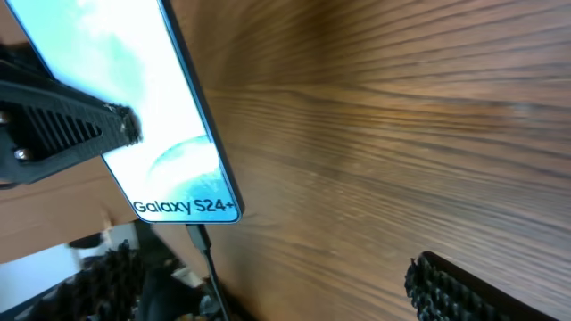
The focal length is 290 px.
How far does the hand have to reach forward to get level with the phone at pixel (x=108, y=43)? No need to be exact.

approximately 7 centimeters

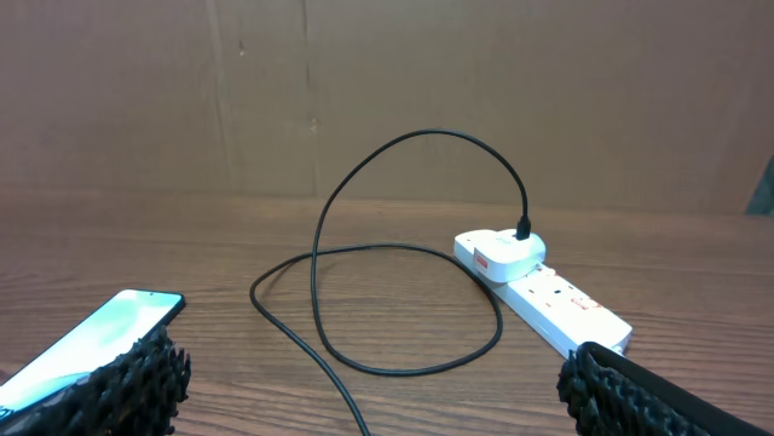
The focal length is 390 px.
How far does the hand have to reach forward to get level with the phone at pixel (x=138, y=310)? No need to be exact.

approximately 23 centimeters

